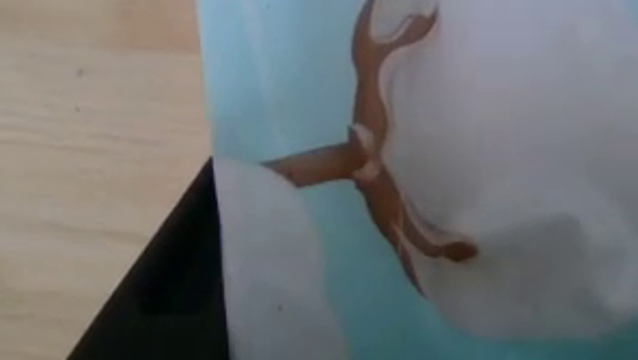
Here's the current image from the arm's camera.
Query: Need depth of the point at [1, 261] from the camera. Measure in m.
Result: 0.240 m.
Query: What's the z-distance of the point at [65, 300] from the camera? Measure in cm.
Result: 23.4 cm.
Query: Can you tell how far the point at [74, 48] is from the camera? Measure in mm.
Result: 251 mm.
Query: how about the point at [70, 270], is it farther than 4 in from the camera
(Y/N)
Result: Y.
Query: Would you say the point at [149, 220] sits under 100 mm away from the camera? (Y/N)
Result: N.
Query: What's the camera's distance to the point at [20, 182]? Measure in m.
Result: 0.244 m.
